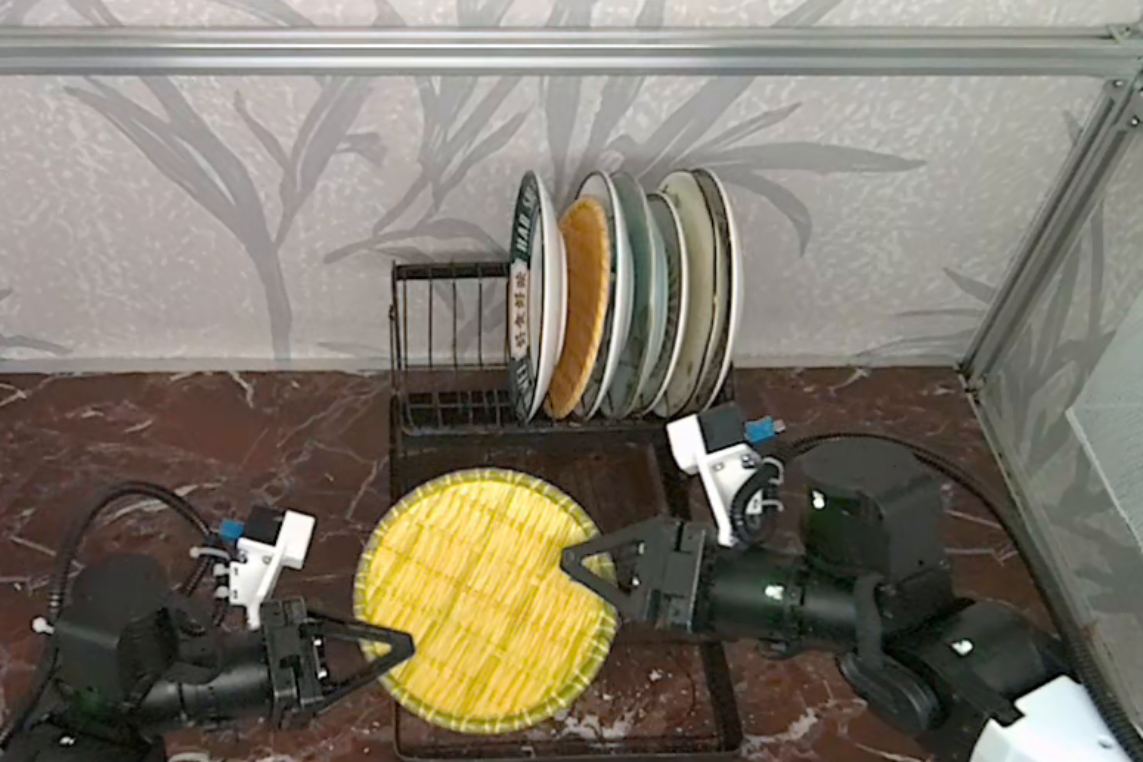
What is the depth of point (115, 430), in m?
1.197
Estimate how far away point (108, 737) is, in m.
0.665
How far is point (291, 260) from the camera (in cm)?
118.4
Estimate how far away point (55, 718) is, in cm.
66.8
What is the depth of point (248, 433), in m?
1.200
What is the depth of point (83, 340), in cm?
126.7
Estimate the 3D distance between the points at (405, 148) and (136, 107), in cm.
26.0
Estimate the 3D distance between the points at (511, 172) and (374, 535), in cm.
50.2
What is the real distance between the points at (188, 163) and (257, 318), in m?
0.212
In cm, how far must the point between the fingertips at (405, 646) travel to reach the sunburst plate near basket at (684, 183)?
41.9
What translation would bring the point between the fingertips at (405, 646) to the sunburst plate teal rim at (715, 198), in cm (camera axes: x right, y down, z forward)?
23.1, -32.3, 6.9
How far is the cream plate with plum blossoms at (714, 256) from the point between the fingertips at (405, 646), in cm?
35.9
